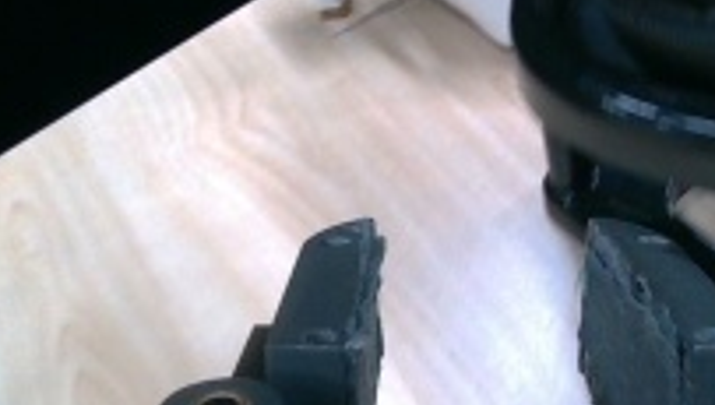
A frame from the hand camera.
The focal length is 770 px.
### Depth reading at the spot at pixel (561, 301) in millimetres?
272 mm

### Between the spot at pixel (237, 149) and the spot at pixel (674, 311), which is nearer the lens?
the spot at pixel (674, 311)

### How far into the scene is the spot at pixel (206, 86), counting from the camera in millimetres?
422 mm

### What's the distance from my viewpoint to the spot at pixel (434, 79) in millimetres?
368 mm

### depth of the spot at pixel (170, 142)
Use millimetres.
401 mm

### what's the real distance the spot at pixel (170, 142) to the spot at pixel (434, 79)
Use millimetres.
139 mm

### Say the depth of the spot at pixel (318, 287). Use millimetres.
86 mm

